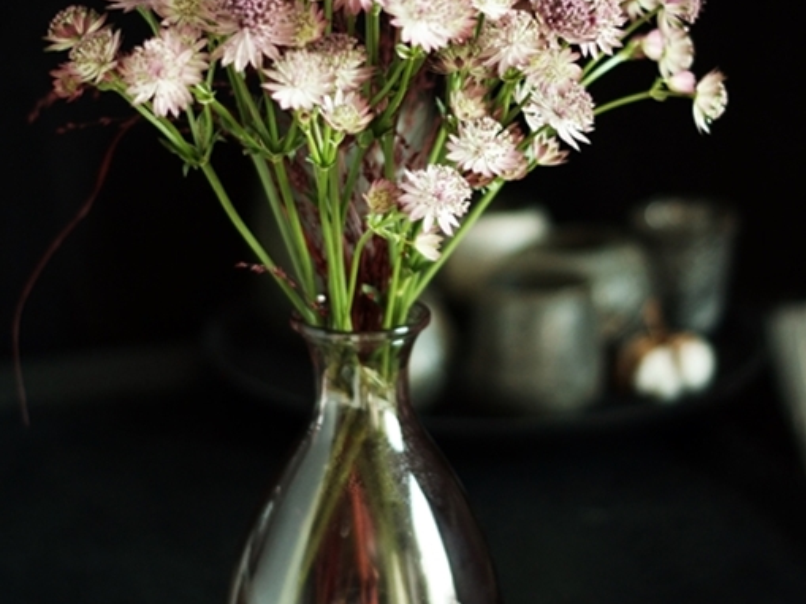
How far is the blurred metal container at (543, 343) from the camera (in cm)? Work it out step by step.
Endpoints: (536, 270), (536, 416)
Physical span ≈ 10.0 cm
Span in the image = 416 - 270 = 146 px
Focal length ≈ 1870 px
Depth = focal length · physical span / span in the image = 1870 · 10.0 / 146 = 128.1 cm
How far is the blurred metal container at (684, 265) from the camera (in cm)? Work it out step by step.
Endpoints: (684, 198), (684, 330)
Physical span ≈ 10.2 cm
Span in the image = 330 - 198 = 132 px
Depth = focal length · physical span / span in the image = 1870 · 10.2 / 132 = 144.5 cm
